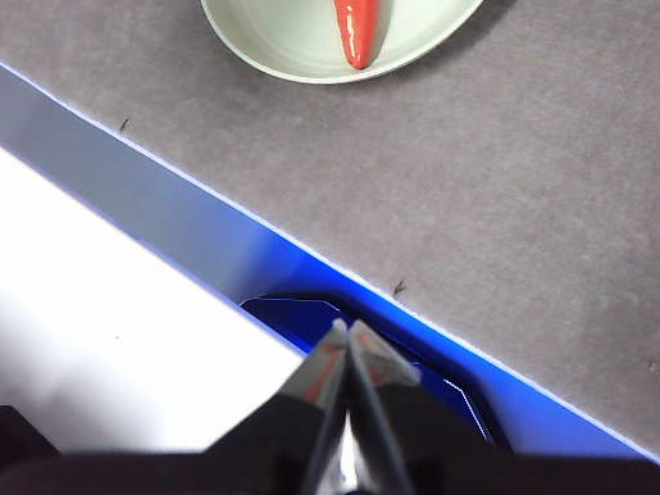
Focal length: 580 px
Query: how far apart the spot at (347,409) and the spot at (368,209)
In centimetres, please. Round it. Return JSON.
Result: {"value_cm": 22}
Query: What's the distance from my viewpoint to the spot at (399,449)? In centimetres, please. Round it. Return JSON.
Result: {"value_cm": 8}
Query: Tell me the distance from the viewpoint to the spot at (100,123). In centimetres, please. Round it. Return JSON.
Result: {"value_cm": 40}
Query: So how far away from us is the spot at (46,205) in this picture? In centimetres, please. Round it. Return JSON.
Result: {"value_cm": 41}
